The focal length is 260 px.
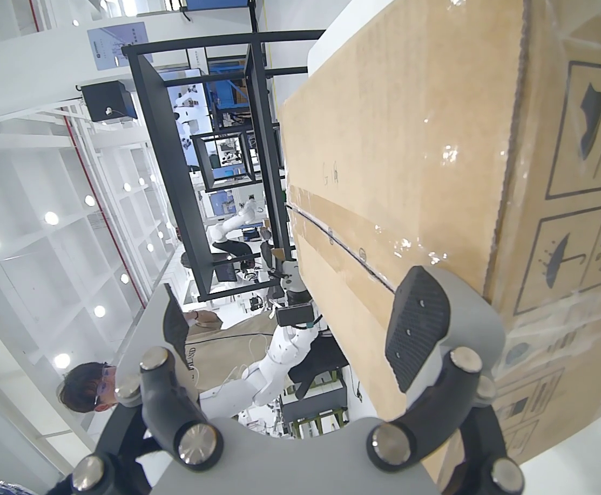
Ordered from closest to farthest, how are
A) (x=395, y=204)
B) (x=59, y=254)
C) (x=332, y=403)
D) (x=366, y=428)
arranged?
(x=366, y=428)
(x=395, y=204)
(x=332, y=403)
(x=59, y=254)

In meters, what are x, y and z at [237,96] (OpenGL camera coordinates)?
(-0.836, 1.910, -3.351)

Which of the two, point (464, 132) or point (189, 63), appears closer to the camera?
point (464, 132)

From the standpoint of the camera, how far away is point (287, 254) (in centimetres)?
91.2

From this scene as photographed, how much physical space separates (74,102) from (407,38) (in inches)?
171.60

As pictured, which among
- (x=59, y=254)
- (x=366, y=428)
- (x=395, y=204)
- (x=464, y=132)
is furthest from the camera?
(x=59, y=254)

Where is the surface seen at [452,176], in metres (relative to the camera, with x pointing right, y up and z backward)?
(0.049, 0.022, -0.082)

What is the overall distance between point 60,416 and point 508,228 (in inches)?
139.98

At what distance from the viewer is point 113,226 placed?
4.106 meters

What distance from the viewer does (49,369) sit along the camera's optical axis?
2.673m

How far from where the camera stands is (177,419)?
59 mm

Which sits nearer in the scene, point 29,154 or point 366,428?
point 366,428

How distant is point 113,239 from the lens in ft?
13.720

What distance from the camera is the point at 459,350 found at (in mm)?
67

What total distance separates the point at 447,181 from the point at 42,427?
12.247ft

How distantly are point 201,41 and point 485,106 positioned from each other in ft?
2.872

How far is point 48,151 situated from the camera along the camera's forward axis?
330.3 centimetres

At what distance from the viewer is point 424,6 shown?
3.12 inches

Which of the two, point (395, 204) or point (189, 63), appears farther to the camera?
point (189, 63)

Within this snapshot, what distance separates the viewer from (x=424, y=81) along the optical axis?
85 millimetres

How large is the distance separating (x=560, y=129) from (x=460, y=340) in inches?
2.49

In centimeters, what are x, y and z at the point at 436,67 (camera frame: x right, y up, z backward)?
(4.3, 5.7, -7.9)

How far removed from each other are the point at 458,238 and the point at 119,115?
13.513ft
